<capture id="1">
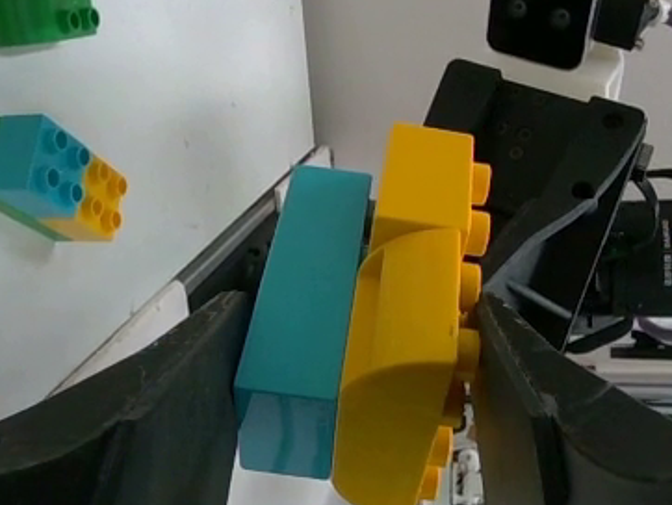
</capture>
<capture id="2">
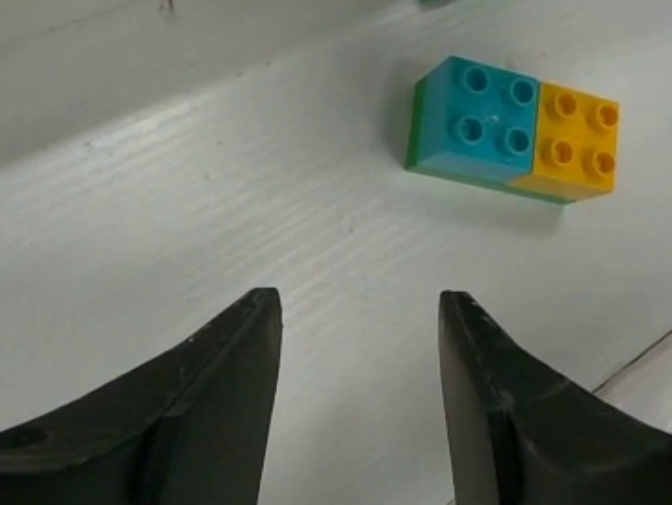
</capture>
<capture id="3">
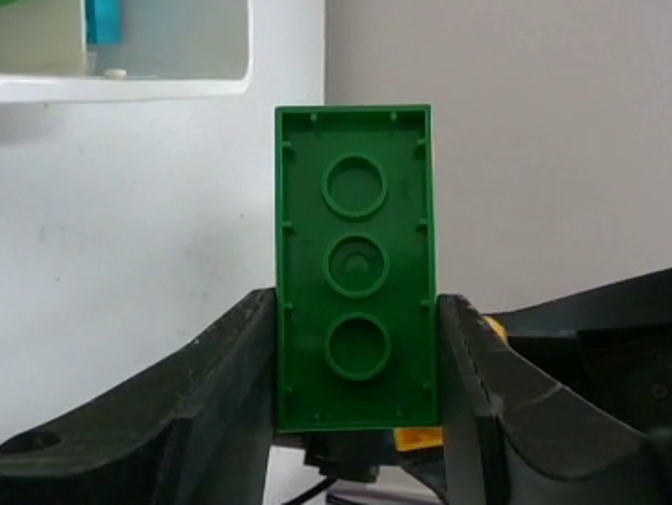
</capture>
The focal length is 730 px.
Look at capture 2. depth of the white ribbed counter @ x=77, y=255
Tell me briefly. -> The camera is 21.1 cm from the white ribbed counter @ x=77, y=255.
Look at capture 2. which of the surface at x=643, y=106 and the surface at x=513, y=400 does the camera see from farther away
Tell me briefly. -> It's the surface at x=643, y=106.
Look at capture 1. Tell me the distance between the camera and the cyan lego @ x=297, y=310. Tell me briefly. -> Estimated at 14.5 cm.
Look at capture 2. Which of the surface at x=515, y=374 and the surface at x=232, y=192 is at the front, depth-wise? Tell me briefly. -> The surface at x=515, y=374, it seems.
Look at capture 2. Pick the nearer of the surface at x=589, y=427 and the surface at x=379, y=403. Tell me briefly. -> The surface at x=589, y=427 is nearer.
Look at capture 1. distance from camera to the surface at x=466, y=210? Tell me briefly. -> It's about 14.7 cm away.
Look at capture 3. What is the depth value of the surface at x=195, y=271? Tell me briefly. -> Approximately 50.3 cm.
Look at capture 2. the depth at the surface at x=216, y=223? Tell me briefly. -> That's 22.3 cm.
